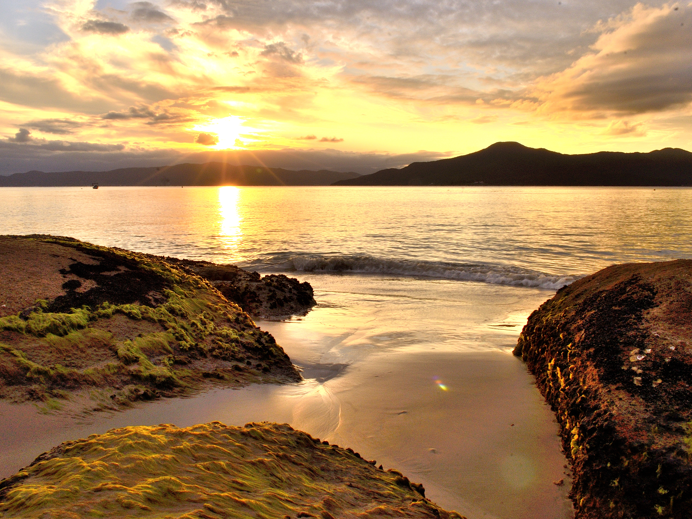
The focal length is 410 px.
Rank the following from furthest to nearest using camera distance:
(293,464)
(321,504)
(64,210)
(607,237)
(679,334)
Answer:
1. (64,210)
2. (607,237)
3. (679,334)
4. (293,464)
5. (321,504)

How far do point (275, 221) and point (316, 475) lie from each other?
122 feet

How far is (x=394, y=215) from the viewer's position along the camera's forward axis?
4532cm

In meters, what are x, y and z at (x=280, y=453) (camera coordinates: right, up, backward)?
(-0.48, -1.40, -2.94)

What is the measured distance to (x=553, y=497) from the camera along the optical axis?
3431 millimetres

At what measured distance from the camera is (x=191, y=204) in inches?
2825

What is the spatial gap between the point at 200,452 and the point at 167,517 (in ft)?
2.62

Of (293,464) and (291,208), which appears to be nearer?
(293,464)

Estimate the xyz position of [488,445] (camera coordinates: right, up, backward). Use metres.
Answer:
(1.43, -1.87, -4.14)

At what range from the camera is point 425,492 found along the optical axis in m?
3.29

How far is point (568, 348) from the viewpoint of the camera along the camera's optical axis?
15.3ft

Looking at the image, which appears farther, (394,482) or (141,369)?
(141,369)

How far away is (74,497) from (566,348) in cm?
472

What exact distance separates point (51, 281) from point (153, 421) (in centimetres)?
245

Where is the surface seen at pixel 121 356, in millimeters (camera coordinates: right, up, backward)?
(-2328, -1010, -4163)

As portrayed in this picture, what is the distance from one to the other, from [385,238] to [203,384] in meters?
21.9

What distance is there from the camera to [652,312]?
13.6ft

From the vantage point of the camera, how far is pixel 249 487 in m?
2.41

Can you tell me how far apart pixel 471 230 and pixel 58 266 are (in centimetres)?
2817

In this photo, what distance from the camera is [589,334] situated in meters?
4.39

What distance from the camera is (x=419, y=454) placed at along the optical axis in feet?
13.0

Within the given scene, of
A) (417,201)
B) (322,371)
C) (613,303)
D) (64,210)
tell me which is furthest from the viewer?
(417,201)

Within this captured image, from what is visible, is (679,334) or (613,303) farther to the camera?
(613,303)
